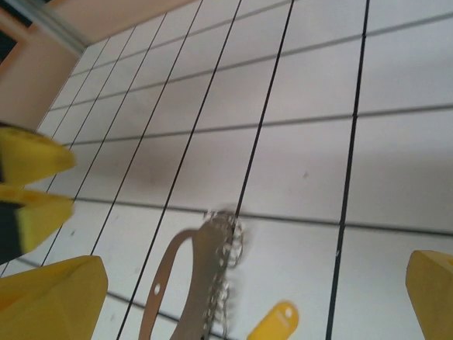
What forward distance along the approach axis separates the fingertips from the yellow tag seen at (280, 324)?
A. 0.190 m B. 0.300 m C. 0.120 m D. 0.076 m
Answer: D
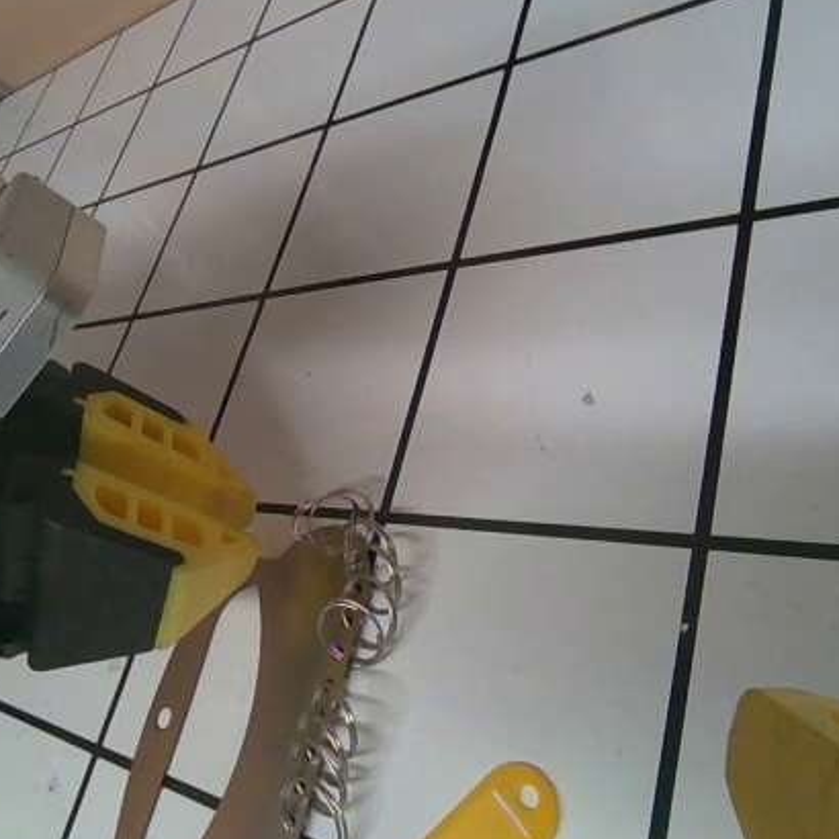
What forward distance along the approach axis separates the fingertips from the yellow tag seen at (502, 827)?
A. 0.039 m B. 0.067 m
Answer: B
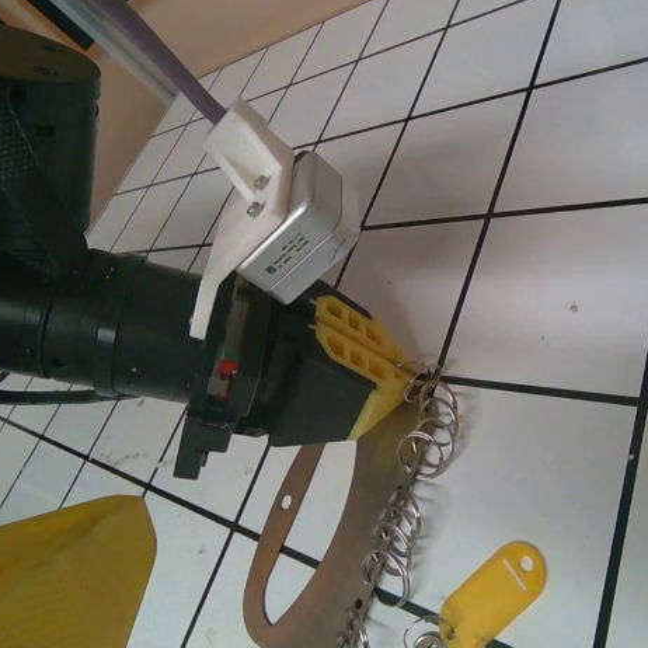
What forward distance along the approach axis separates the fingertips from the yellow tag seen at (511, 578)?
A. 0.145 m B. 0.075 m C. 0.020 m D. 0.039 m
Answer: B
